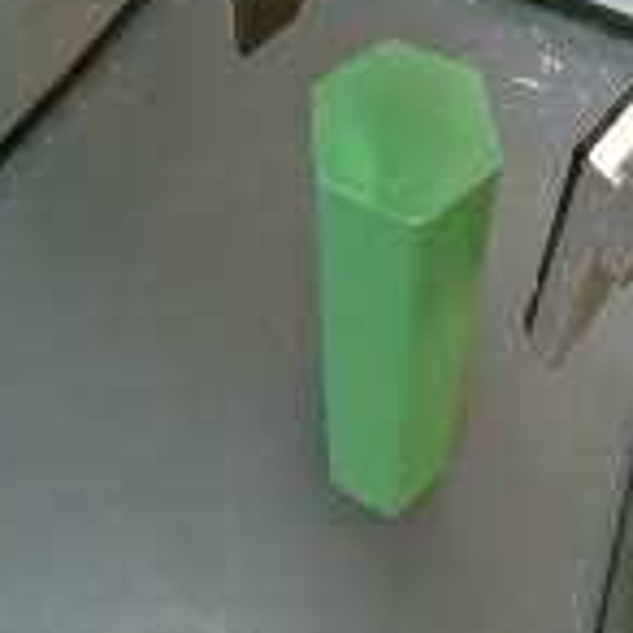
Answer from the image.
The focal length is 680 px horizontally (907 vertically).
Please verify whether the lens is less than 30 centimetres from pixel [266, 574].

Yep

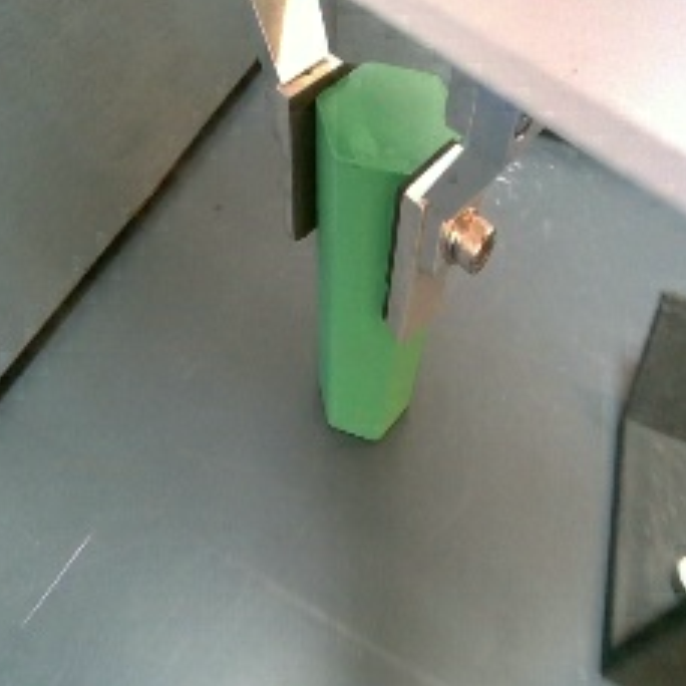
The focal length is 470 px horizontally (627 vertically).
Please verify whether the lens is less than 30 centimetres from pixel [344, 224].

Yep

